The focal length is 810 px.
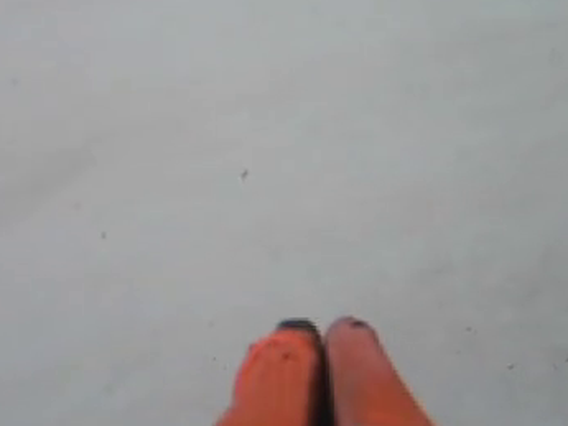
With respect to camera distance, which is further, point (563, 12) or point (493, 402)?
point (563, 12)

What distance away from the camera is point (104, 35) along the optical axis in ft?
1.750

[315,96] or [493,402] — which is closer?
[493,402]

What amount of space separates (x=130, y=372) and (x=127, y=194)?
106 millimetres

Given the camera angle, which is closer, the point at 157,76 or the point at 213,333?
the point at 213,333

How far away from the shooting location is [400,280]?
1.362 ft

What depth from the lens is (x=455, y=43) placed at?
0.514m

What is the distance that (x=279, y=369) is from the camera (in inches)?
3.93

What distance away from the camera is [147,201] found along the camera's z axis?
1.486ft

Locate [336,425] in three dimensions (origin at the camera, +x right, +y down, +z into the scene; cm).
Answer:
(0.6, 2.5, 9.7)

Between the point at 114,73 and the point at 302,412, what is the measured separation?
448mm

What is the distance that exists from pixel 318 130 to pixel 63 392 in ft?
0.655

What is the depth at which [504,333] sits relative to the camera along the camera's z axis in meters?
0.396

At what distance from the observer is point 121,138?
0.480 metres

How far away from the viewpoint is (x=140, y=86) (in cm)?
50.4

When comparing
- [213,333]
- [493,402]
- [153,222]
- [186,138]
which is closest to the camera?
[493,402]

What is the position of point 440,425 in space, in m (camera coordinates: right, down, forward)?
(0.071, 0.096, 0.372)

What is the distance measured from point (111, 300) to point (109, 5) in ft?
0.751

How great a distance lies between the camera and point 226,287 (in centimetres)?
41.9

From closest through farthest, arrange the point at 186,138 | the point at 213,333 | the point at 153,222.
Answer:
the point at 213,333 < the point at 153,222 < the point at 186,138

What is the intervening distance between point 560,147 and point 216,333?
22.3 centimetres

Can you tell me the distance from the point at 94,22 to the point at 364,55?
0.598 feet

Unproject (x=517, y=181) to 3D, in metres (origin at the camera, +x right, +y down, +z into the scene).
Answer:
(0.131, -0.017, 0.448)
